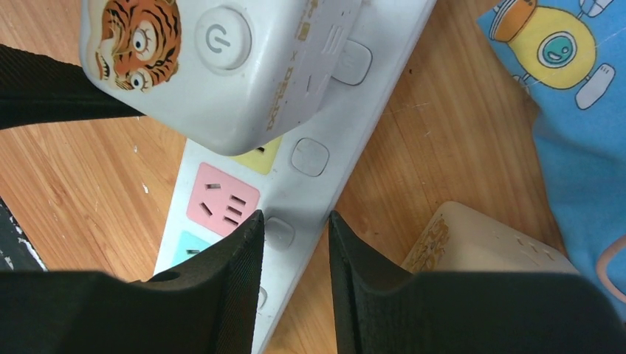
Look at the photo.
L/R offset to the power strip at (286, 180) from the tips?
left: 0.5 cm
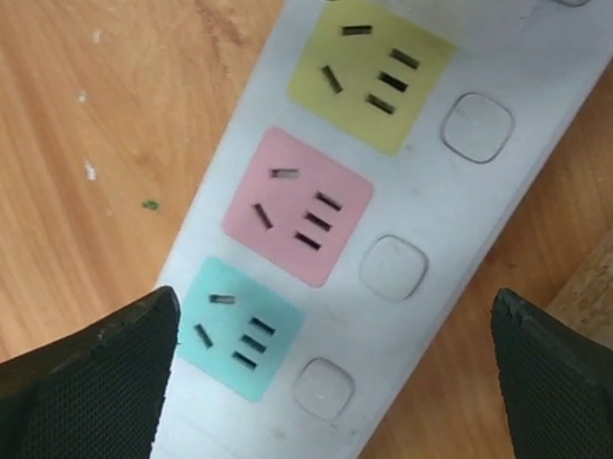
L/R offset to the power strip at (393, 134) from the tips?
right: 1.5 cm
